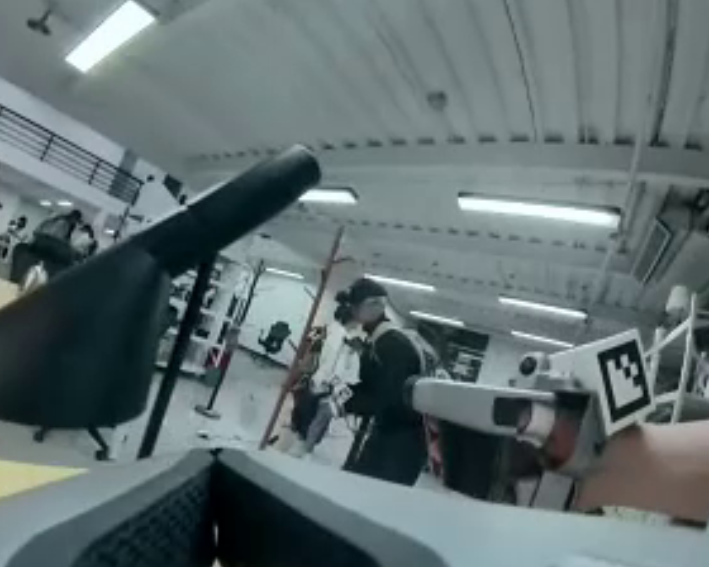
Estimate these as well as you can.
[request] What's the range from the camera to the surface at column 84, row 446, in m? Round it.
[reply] 1.78
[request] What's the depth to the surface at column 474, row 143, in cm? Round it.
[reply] 294
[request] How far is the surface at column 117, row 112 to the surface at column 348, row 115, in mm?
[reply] 2656
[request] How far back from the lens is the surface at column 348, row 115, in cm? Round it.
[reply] 296
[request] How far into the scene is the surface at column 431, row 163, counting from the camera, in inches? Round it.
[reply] 121
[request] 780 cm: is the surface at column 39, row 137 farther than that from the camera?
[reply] Nope.
